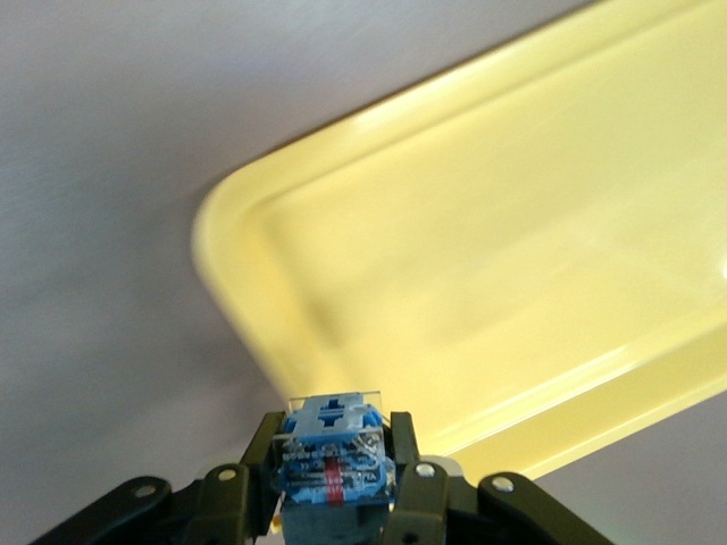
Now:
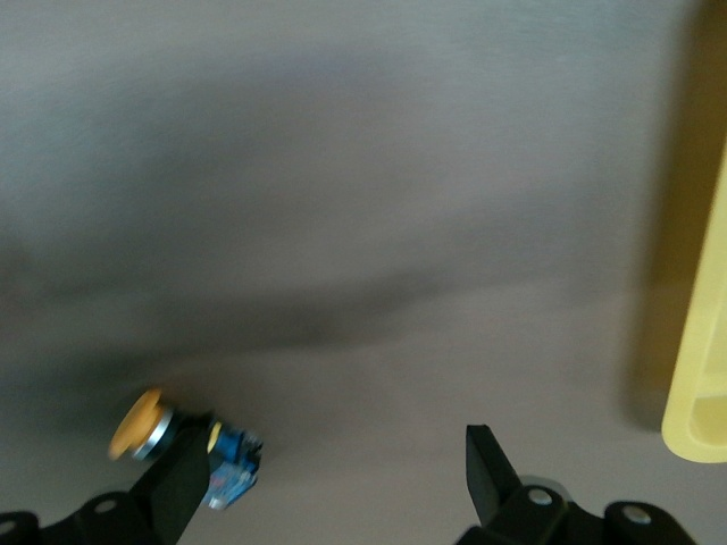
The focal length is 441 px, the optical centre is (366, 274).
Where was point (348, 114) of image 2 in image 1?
out of view
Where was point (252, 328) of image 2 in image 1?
out of view
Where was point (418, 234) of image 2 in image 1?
[92, 450]
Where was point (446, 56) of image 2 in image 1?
[17, 335]
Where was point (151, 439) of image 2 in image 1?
out of view
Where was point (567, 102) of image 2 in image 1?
[144, 330]
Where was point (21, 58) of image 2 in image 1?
out of view
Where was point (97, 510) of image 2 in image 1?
on the gripper
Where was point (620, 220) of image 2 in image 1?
[254, 385]
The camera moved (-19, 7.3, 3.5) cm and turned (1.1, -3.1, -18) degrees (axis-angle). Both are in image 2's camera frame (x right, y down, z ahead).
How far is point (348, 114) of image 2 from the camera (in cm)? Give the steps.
Match in image 1: out of view, so can't triangulate
Estimated depth ≈ 19.2 cm
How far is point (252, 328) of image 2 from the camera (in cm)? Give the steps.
Match in image 1: out of view, so can't triangulate
Estimated depth ≈ 24.1 cm
